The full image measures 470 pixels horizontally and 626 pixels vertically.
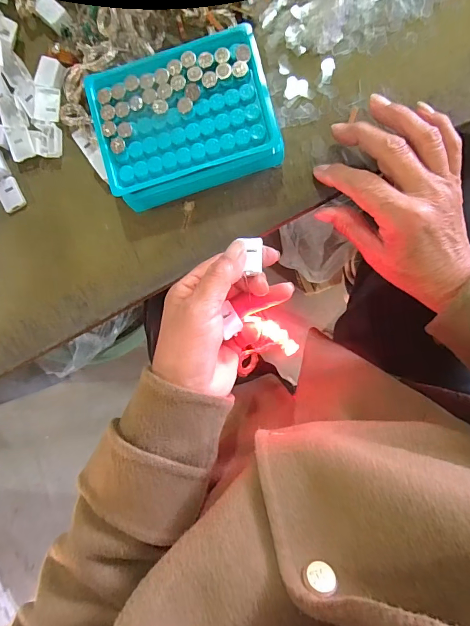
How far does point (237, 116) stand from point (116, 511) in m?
0.290

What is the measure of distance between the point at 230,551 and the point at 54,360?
80.3cm

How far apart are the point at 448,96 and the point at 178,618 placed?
0.389m

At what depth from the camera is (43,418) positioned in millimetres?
1117

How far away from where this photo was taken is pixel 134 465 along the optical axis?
24.6 centimetres

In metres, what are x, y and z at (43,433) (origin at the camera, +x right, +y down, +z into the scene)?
(-0.575, 0.360, 1.123)

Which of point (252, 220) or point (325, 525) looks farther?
point (252, 220)

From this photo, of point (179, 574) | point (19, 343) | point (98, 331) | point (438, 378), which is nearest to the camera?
point (179, 574)

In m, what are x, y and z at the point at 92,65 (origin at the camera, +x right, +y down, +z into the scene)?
(-0.111, -0.194, 0.293)

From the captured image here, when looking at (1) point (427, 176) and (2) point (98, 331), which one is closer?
(1) point (427, 176)

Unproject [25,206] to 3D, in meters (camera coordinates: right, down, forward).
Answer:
(-0.183, -0.094, 0.327)

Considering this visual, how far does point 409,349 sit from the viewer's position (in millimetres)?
395

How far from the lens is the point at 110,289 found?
1.058 feet

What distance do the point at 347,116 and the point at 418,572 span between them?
0.302m

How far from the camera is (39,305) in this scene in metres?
0.332

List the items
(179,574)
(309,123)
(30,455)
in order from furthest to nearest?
1. (30,455)
2. (309,123)
3. (179,574)

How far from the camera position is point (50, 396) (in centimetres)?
109.8

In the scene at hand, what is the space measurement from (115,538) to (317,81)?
0.368m

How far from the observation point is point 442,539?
6.44 inches

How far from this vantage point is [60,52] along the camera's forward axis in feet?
1.018

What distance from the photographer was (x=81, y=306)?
327 mm

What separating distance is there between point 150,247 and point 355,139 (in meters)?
0.181

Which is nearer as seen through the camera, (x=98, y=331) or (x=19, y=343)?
(x=19, y=343)
